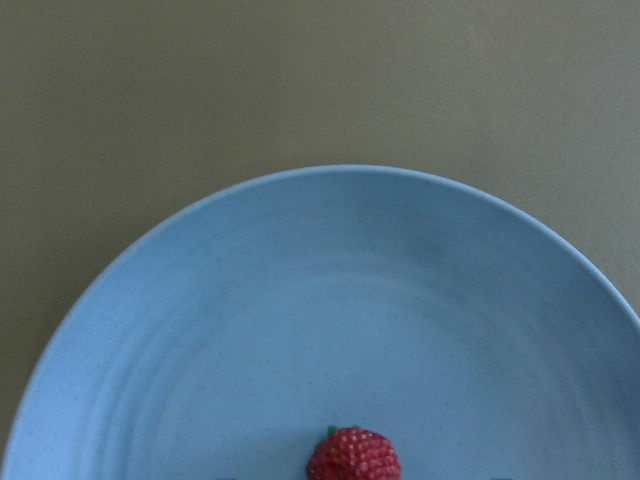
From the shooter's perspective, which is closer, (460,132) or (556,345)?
(556,345)

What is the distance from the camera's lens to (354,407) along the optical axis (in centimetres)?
17.3

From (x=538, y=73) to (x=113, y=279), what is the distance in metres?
0.188

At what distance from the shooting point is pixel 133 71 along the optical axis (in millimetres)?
198

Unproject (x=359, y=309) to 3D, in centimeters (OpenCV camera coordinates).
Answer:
(1.5, 2.7, 17.8)

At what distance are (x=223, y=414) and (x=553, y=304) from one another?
0.418 ft

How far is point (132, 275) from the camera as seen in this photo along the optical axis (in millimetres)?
156

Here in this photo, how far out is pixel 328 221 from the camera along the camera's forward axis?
6.83 inches

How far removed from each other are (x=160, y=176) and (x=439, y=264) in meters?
0.118

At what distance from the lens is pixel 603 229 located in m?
0.188

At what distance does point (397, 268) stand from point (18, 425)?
0.136 meters

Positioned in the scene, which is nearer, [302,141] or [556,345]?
[556,345]

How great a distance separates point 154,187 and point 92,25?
0.079 meters

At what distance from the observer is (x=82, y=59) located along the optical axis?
0.653ft

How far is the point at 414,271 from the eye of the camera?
17.8cm

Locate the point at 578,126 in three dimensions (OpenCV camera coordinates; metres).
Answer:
(0.109, -0.047, 0.195)

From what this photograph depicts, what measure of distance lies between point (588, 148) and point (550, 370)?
9.4 cm

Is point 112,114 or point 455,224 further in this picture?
point 112,114

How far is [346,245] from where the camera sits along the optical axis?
0.178 meters

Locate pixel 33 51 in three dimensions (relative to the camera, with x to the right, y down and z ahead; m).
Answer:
(-0.125, -0.081, 0.200)

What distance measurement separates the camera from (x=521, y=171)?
0.192m
